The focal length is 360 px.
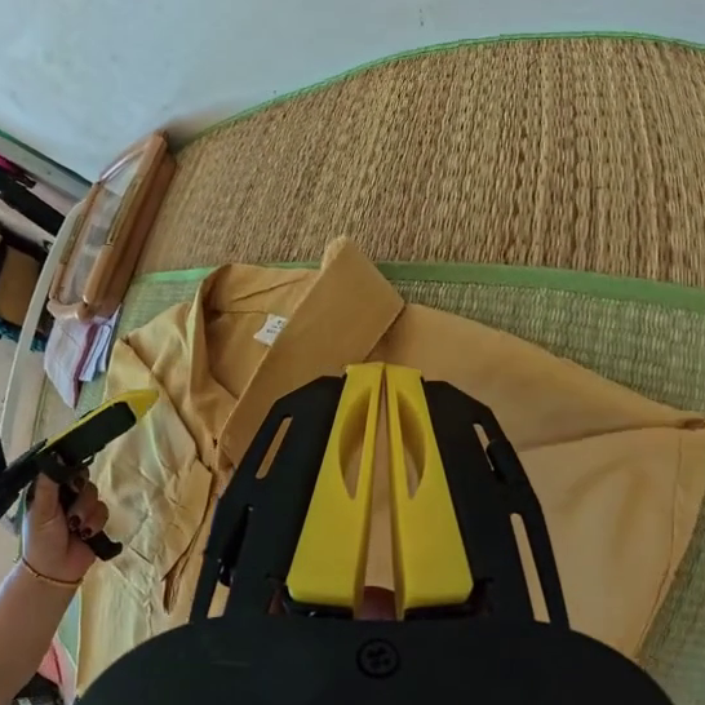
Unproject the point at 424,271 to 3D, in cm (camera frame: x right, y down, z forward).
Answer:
(4.6, -5.3, 22.9)

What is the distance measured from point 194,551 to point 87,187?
0.990 m

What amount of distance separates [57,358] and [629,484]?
888 mm

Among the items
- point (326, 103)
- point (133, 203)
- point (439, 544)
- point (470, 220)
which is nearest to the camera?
point (439, 544)

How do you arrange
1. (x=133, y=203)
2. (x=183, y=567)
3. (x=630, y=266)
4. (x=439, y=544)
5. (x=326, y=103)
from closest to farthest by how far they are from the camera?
1. (x=439, y=544)
2. (x=630, y=266)
3. (x=183, y=567)
4. (x=326, y=103)
5. (x=133, y=203)

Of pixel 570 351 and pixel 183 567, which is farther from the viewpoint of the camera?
pixel 183 567

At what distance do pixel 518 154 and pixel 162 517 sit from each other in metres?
0.432

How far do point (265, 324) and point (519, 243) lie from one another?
197 millimetres

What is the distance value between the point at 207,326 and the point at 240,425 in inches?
5.86

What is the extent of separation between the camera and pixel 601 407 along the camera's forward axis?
145mm

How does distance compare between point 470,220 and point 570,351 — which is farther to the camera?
point 470,220

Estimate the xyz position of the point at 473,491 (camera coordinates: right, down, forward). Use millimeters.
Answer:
(26, 30, 72)

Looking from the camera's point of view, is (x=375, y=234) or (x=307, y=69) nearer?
(x=375, y=234)

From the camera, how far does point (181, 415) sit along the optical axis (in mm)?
324

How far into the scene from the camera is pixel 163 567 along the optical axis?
28.8 cm

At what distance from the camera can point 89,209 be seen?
2.130 ft

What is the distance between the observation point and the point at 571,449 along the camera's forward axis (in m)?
0.150

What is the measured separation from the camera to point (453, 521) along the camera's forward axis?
67 millimetres

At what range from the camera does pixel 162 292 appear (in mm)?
419

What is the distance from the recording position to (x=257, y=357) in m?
0.287

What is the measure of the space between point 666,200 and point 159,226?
592mm

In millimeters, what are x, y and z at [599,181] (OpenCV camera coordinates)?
(150, -109, 179)

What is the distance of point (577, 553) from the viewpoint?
13.8cm
